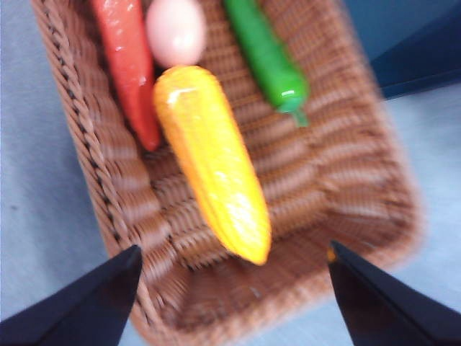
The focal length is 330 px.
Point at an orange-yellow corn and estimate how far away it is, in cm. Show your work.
Position in the image: (212, 162)
Edge pixels: (176, 67), (254, 263)
Span in pixels = sqrt((254 - 176)^2 + (263 - 67)^2) = 211 px
True span ≈ 14.0 cm
Depth = focal length * true span / span in pixels = 330 * 14.0 / 211 = 21.9 cm
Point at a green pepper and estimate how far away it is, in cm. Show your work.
Position in the image: (269, 60)
Edge pixels: (251, 71), (287, 50)
Span in pixels = sqrt((287 - 251)^2 + (71 - 50)^2) = 42 px
True span ≈ 3.2 cm
Depth = focal length * true span / span in pixels = 330 * 3.2 / 42 = 25.1 cm
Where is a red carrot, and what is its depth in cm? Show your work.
Position in the image: (129, 65)
Edge pixels: (113, 77), (153, 66)
Span in pixels = sqrt((153 - 113)^2 + (77 - 66)^2) = 41 px
True span ≈ 2.8 cm
Depth = focal length * true span / span in pixels = 330 * 2.8 / 41 = 22.5 cm
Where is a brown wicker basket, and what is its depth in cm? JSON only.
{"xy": [352, 180], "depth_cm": 25.0}
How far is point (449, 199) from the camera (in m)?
0.302
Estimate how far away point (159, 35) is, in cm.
23.3
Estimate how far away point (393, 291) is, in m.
0.084
